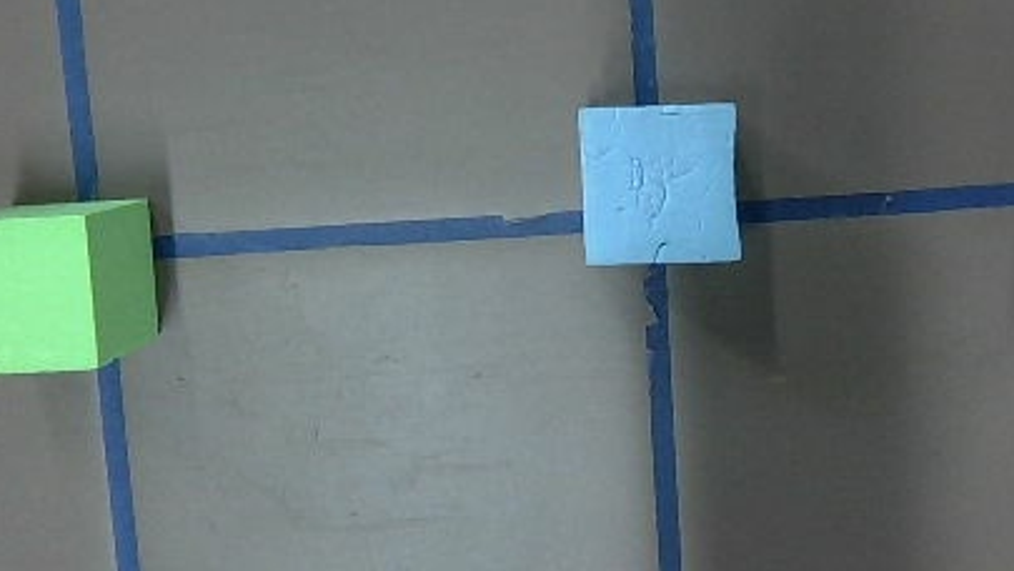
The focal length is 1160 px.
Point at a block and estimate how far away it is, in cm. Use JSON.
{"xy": [43, 289], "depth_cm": 44.0}
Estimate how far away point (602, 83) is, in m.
0.49
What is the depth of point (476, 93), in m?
0.49
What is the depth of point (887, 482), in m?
0.51
